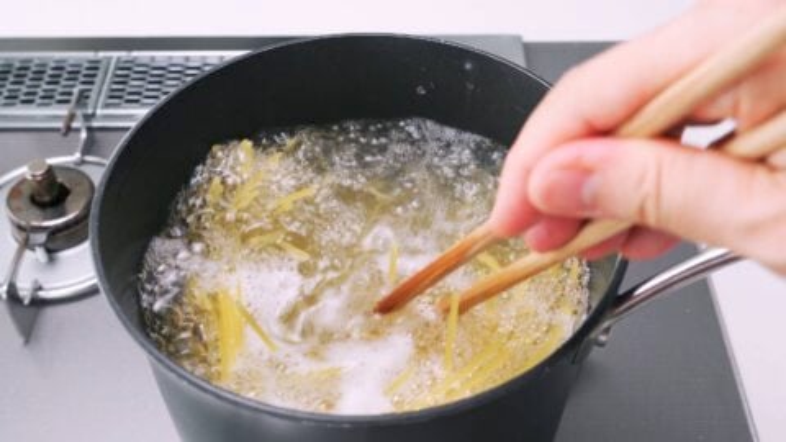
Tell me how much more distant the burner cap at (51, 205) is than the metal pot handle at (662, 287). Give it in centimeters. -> 16.8
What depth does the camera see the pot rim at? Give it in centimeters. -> 47.3
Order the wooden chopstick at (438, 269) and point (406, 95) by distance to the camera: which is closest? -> wooden chopstick at (438, 269)
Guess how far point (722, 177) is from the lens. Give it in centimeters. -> 44.5
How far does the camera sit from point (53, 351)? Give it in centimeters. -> 67.1
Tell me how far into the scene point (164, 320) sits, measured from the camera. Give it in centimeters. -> 60.2
